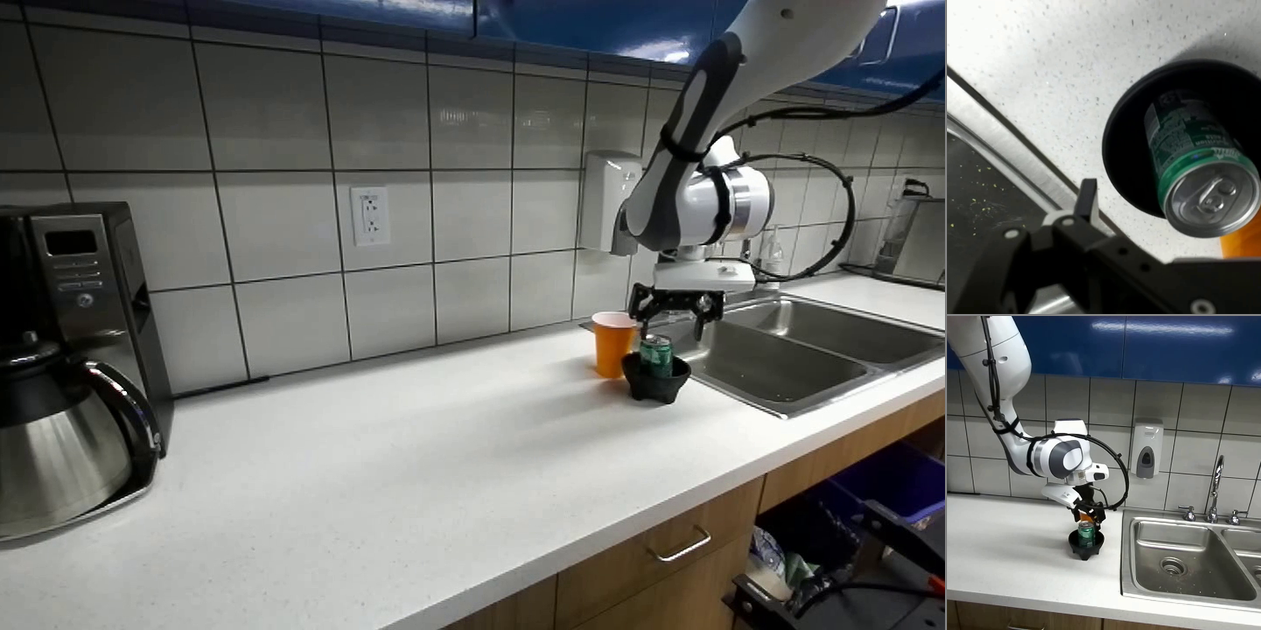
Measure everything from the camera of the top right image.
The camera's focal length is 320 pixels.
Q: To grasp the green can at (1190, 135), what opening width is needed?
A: ~5.4 cm
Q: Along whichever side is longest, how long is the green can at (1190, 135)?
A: ~10.1 cm
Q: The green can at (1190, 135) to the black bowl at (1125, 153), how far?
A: ~7.4 cm
